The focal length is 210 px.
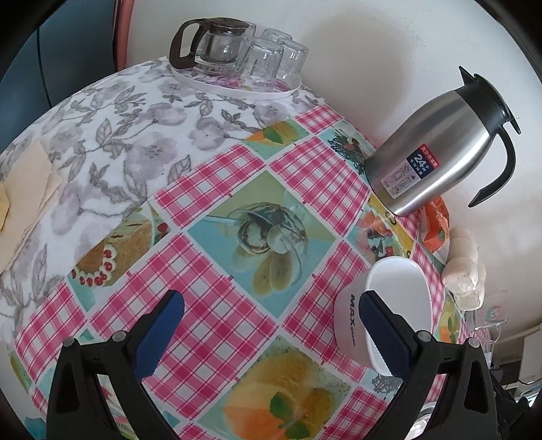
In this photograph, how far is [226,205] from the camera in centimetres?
20.6

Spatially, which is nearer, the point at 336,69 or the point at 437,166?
the point at 437,166

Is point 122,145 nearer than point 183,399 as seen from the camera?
No

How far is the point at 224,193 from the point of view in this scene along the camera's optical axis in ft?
0.692

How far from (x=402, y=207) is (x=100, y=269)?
0.403m

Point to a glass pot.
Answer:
(220,48)

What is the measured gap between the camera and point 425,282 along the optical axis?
177mm

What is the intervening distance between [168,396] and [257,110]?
378 millimetres

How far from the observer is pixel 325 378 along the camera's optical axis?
168 millimetres

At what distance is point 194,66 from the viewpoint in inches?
10.83

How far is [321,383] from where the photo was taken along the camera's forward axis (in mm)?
164

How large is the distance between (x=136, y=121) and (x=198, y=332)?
0.888ft

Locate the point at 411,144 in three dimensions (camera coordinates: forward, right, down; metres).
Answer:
(0.221, 0.197, -0.123)

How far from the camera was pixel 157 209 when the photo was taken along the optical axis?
17.9cm

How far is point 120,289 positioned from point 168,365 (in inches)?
3.02

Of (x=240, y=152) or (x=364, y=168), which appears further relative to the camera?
(x=364, y=168)

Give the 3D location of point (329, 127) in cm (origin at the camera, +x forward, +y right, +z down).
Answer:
(33.3, 10.9, -19.3)

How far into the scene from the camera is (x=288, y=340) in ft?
0.569
